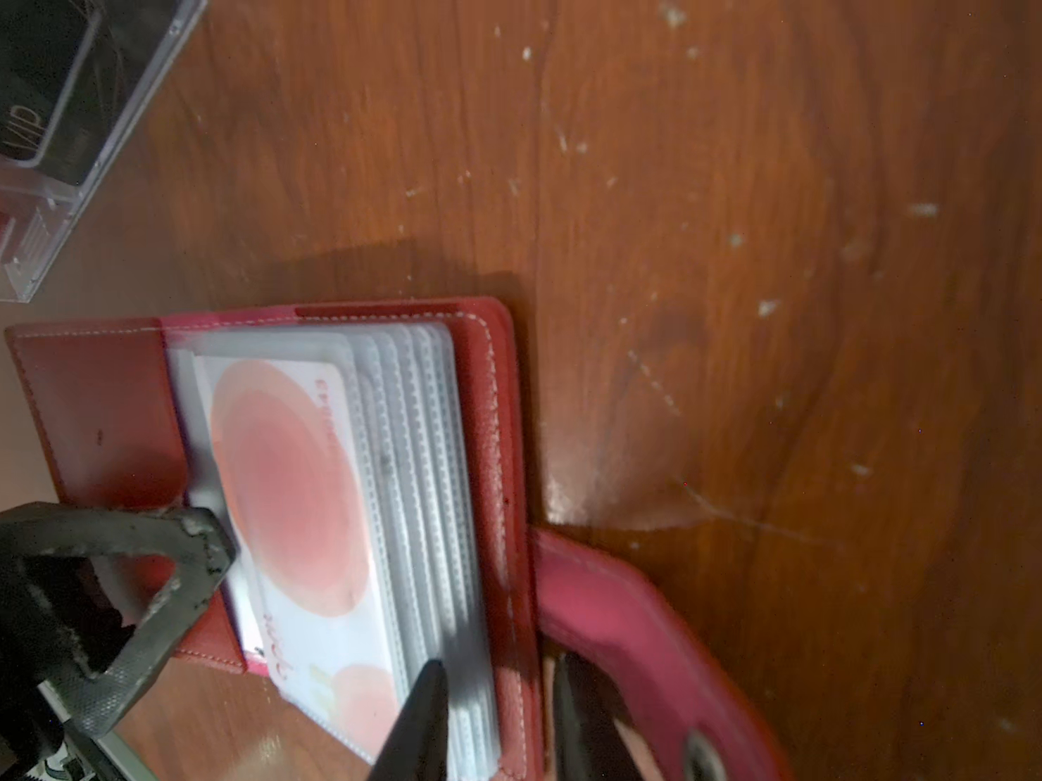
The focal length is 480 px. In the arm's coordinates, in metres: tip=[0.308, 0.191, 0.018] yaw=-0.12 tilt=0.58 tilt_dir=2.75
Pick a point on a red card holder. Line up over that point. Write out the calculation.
Red card holder: at (132, 417)
Where the gripper would land: (498, 683)
Gap right in the image ≈ -0.115 m
Gap up in the image ≈ 0.034 m
Image right, in the arm's axes = (cos(yaw), sin(yaw)) = (cos(-0.12), sin(-0.12)) = (0.993, -0.120)
Image up, in the arm's axes = (-sin(yaw), cos(yaw)) = (0.120, 0.993)
Move = gap right · image right + gap up · image up = -0.115 · (0.993, -0.120) + 0.034 · (0.120, 0.993) = (-0.110, 0.048) m
Target = tip + move = (0.308, 0.191) + (-0.110, 0.048) = (0.198, 0.239) m
Distance to move = √((-0.110)² + 0.048²) = 0.120 m
Lined up before the move (within 0.02 m)? 0.120 ≥ 0.02, so no
